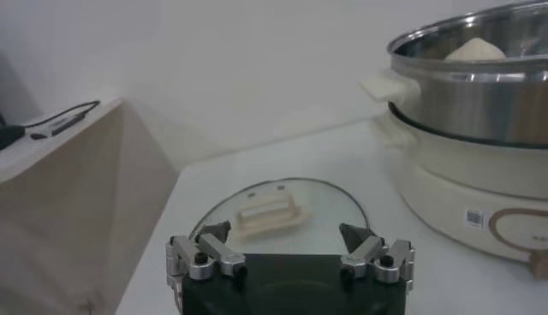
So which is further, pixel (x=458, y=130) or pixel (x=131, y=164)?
Pixel (x=131, y=164).
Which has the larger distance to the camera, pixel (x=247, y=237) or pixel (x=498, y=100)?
Pixel (x=247, y=237).
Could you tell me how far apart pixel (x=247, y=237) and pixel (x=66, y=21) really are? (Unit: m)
Approximately 0.566 metres.
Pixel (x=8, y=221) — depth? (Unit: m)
Approximately 0.785 metres.
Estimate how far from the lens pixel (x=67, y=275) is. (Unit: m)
Approximately 0.901 metres.
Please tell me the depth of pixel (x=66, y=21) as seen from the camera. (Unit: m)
Approximately 0.565 metres.
